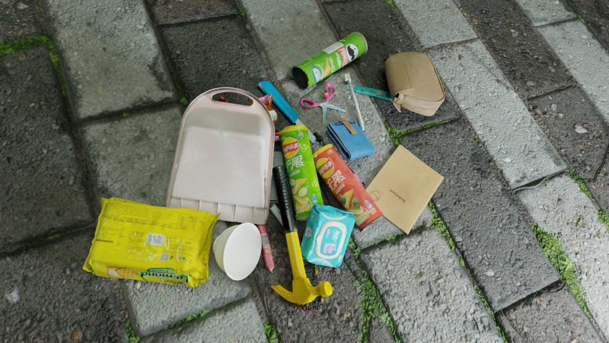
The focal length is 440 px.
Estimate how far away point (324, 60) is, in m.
1.168
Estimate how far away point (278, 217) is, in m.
0.983
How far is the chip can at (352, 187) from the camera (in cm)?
103.9
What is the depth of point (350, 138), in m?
1.073
